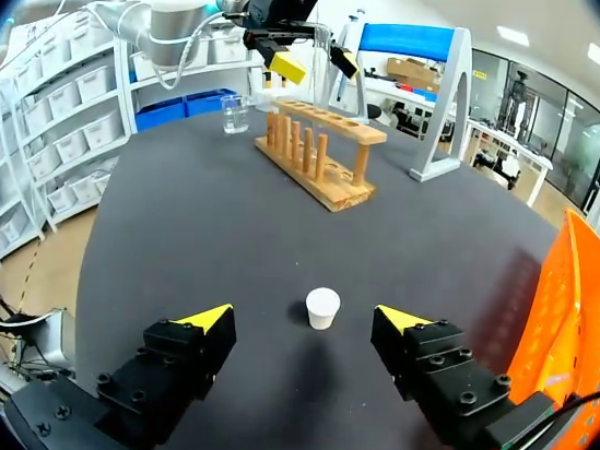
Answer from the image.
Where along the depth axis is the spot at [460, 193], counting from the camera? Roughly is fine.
30cm

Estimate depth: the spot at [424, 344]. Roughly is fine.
6cm

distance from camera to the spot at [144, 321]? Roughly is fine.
14cm

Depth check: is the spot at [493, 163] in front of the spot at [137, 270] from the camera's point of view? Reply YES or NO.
NO

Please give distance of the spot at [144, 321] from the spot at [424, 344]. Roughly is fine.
19cm

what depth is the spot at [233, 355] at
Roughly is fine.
13cm

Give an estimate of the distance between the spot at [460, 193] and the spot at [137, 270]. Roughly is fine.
44cm

